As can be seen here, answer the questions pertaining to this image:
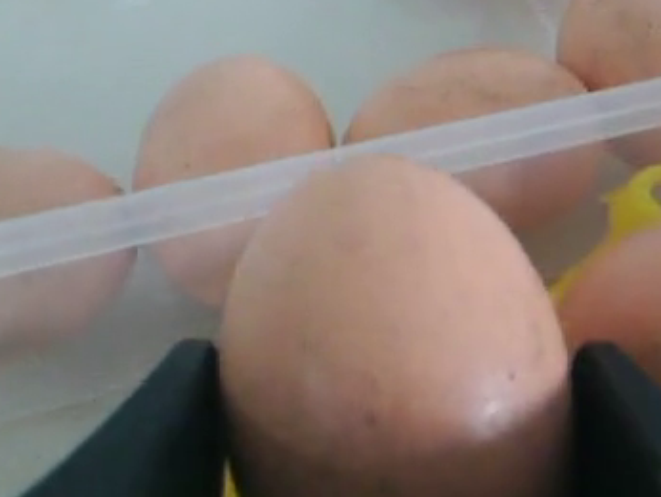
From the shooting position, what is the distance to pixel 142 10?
0.921ft

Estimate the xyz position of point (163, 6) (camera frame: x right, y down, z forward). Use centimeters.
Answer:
(-5.0, -7.2, 28.1)

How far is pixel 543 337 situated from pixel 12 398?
125 millimetres

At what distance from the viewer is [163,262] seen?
0.545 ft

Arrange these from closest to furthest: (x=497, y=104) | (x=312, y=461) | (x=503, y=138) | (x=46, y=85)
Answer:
(x=312, y=461) < (x=503, y=138) < (x=497, y=104) < (x=46, y=85)

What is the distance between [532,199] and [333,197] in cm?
7.4

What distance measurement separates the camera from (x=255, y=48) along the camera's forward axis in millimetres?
267

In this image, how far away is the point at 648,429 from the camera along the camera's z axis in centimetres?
9.4

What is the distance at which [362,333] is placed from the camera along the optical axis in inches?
3.76

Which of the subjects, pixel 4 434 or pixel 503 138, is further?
pixel 4 434

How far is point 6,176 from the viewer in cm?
18.7

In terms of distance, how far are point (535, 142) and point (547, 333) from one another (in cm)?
6.0

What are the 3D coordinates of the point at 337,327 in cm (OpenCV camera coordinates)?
(0.1, 0.8, 9.6)

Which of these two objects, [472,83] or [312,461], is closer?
[312,461]

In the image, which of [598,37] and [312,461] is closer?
[312,461]

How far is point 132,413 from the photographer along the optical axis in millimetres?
99

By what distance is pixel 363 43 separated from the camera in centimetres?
26.5

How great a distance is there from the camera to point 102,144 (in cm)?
24.7

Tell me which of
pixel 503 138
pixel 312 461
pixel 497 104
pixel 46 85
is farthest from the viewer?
pixel 46 85

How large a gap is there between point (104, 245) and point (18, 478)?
0.06m

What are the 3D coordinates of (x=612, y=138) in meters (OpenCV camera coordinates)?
(0.049, -0.019, 0.161)

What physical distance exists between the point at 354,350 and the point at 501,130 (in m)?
0.07

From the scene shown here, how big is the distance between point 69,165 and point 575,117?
101mm
